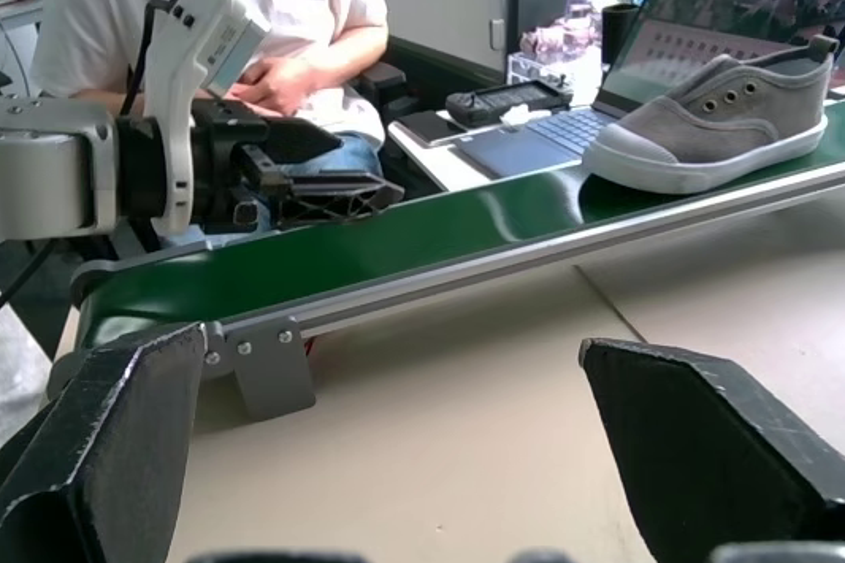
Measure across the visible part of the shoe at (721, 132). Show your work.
True span ~ 7.0 cm
Opposite edges: (699, 72), (737, 176)
Span in pixels = sqrt((737 - 699)**2 + (176 - 72)**2) = 111 px
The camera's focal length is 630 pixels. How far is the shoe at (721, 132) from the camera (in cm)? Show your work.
Depth = focal length * true span / span in pixels = 630 * 7.0 / 111 = 39.7 cm
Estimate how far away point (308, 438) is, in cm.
35.6
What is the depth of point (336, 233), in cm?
38.0
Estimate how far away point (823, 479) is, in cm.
6.0
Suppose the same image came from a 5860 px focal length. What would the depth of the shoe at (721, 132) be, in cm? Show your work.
Depth = focal length * true span / span in pixels = 5860 * 7.0 / 111 = 369.5 cm
